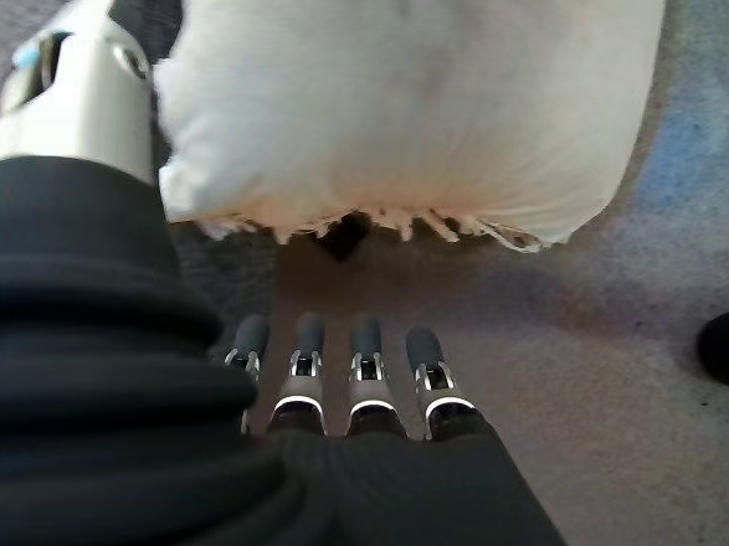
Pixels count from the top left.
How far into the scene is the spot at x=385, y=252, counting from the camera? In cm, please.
Roughly 45 centimeters from the viewpoint.

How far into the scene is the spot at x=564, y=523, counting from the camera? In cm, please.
Roughly 39 centimeters from the viewpoint.

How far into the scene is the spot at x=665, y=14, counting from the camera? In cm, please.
Roughly 31 centimeters from the viewpoint.

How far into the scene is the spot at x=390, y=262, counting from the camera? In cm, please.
Roughly 45 centimeters from the viewpoint.

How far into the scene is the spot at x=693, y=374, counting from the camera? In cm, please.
Roughly 33 centimeters from the viewpoint.

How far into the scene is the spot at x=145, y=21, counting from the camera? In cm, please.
Roughly 20 centimeters from the viewpoint.

